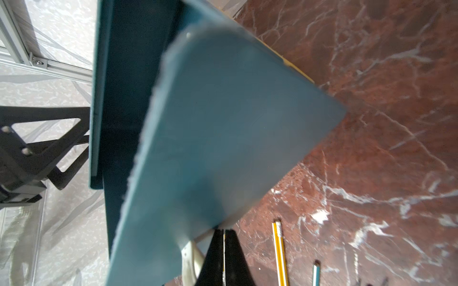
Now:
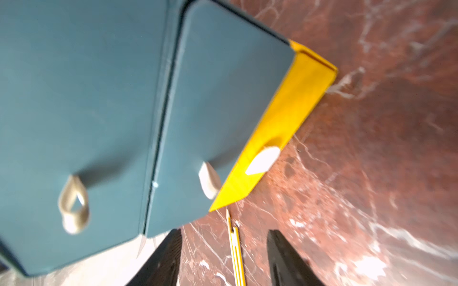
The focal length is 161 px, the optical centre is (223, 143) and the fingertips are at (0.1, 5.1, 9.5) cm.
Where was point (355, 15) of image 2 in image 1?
[328, 47]
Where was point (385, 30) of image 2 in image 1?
[343, 60]
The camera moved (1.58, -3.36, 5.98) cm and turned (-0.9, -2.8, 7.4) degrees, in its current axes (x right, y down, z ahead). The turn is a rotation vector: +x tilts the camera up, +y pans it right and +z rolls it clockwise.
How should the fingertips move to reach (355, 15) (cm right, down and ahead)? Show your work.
In image 1: (328, 47)
Lens distortion: small
With the camera's turn undone = (328, 47) rotated by (0.9, 2.8, -7.4) degrees = (327, 27)
Shift in x = 327 - 355 = -28 px
Pixels from centre = 327 - 223 = 104 px
Depth = (focal length * move right - pixels from centre * move ahead) / shift = (161 * 1.58 - 104 * 5.98) / (-28) = (254.38 - 621.92) / (-28) = -367.54 / (-28) = 13.1 cm
Right of the camera ≈ 10.8 cm
Down from the camera ≈ -9.7 cm
From the fingertips = (right, down, depth) - fingertips = (10.8, -9.7, 13.1) - (0.1, 5.1, 9.5) = (10.7, -14.8, 3.6) cm
Would closing now pinch that exact spot? no
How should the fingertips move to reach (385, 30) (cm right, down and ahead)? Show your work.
In image 1: (343, 60)
Lens distortion: small
With the camera's turn undone = (343, 60) rotated by (0.9, 2.8, -7.4) degrees = (344, 38)
Shift in x = 344 - 385 = -41 px
Pixels from centre = 344 - 223 = 121 px
Depth = (focal length * move right - pixels from centre * move ahead) / shift = (161 * 1.58 - 121 * 5.98) / (-41) = (254.38 - 723.58) / (-41) = -469.2 / (-41) = 11.4 cm
Right of the camera ≈ 11.5 cm
Down from the camera ≈ -7.5 cm
From the fingertips = (right, down, depth) - fingertips = (11.5, -7.5, 11.4) - (0.1, 5.1, 9.5) = (11.4, -12.6, 1.9) cm
Would closing now pinch that exact spot? no
